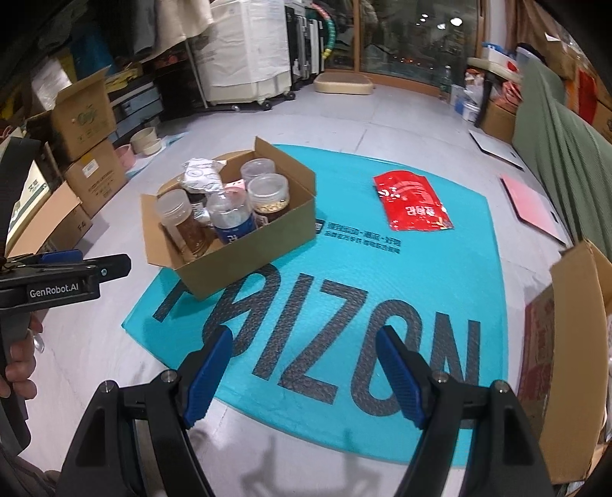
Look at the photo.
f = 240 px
> Can you tell how much farther the camera is from the red pouch near (411,202) than from the surface at (291,366)?
(A) 5.8cm
(B) 3.7cm
(C) 9.2cm
(D) 14.6cm
D
> Give the depth of the surface at (297,395) relative to the camera.
(A) 12.0cm
(B) 37.8cm
(C) 17.6cm
(D) 25.8cm
D
> I'm wondering how far the surface at (291,366) is from the surface at (221,359).
(A) 44.6cm
(B) 9.4cm
(C) 20.5cm
(D) 96.9cm
C
> What's the depth of the surface at (243,345) in this frame?
(A) 18.7cm
(B) 30.1cm
B
> Depth of the surface at (114,272) from the viewer?
(A) 27.5cm
(B) 19.0cm
(C) 13.1cm
C
